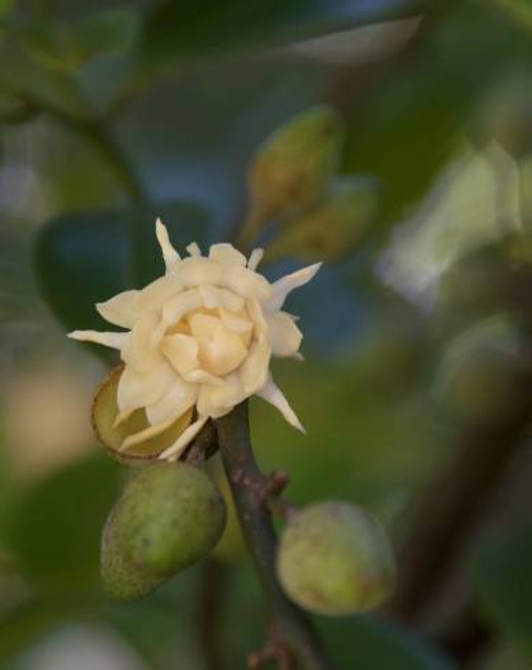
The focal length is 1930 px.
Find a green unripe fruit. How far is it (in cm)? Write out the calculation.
Location: (160, 528)
Edge pixels: (107, 588), (205, 475)
Size in the image = sqrt((205 - 107)^2 + (588 - 475)^2) = 150 px
True size ≈ 1.5 cm
Depth = focal length * true size / size in the image = 1930 * 1.5 / 150 = 19.3 cm
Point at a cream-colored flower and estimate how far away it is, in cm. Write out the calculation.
Location: (200, 338)
Edge pixels: (118, 404), (317, 264)
Size in the image = sqrt((317 - 118)^2 + (404 - 264)^2) = 243 px
True size ≈ 2.5 cm
Depth = focal length * true size / size in the image = 1930 * 2.5 / 243 = 19.9 cm
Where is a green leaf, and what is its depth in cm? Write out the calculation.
Location: (105, 256)
Edge pixels: (41, 287), (201, 211)
Size in the image = sqrt((201 - 41)^2 + (287 - 211)^2) = 177 px
True size ≈ 2.4 cm
Depth = focal length * true size / size in the image = 1930 * 2.4 / 177 = 26.2 cm
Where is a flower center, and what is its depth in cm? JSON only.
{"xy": [209, 341], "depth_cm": 19.9}
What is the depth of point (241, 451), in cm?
19.3
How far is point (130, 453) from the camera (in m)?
0.20
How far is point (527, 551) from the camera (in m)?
0.32
